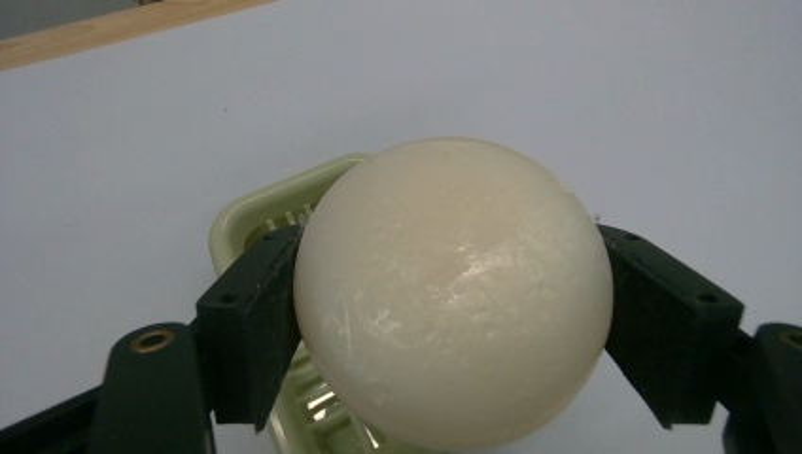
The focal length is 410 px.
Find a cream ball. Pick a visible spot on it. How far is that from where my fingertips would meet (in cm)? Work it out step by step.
Where the fingertips would meet: at (438, 250), depth: about 11.2 cm
Cream ball: at (454, 279), depth: about 7.0 cm
Ahead = object depth - fingertip depth = 7.0 - 11.2 = -4.2 cm
Right of the fingertips: about -0.1 cm
Down from the fingertips: about 0.2 cm
Distance = sqrt(ahead^2 + right^2 + down^2) = sqrt((-4.2)^2 + (-0.1)^2 + 0.2^2) = 4.2 cm
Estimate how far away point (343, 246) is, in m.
0.077
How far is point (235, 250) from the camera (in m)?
0.165
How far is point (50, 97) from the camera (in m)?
0.243
